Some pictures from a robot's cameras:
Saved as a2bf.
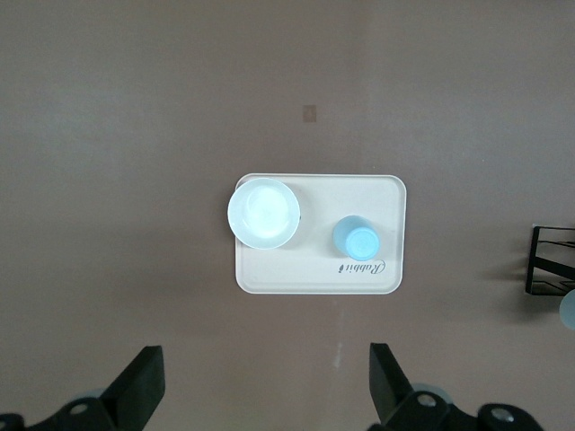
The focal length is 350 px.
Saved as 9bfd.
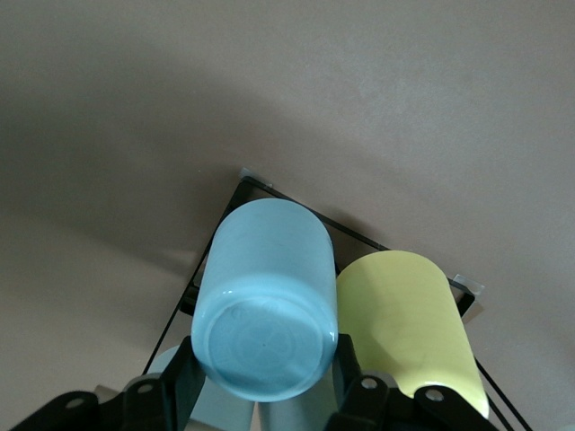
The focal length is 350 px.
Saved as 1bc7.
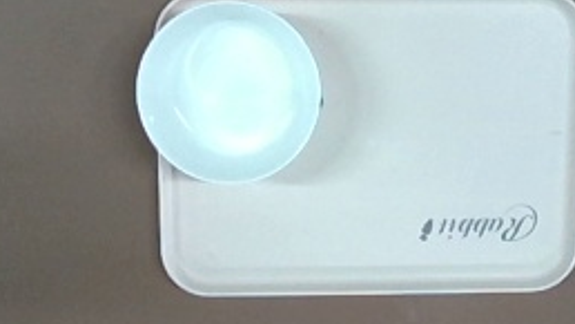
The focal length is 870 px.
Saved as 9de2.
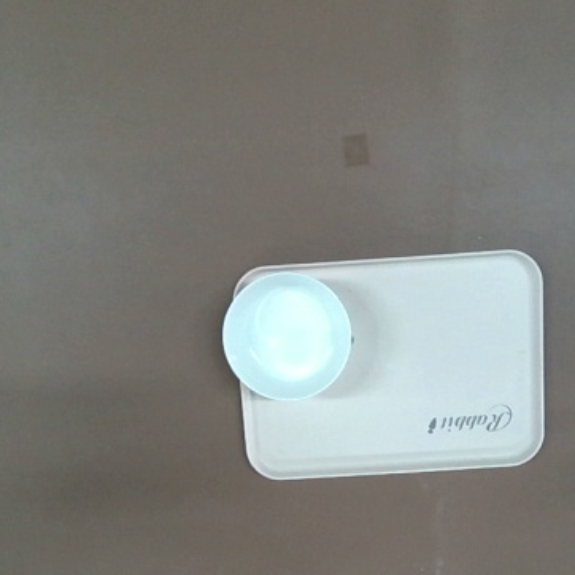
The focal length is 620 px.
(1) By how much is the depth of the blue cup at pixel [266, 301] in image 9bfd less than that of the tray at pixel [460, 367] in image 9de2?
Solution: 50.1 centimeters
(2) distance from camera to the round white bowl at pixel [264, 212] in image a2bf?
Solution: 61.2 centimeters
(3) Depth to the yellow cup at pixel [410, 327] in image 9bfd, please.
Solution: 16.5 centimeters
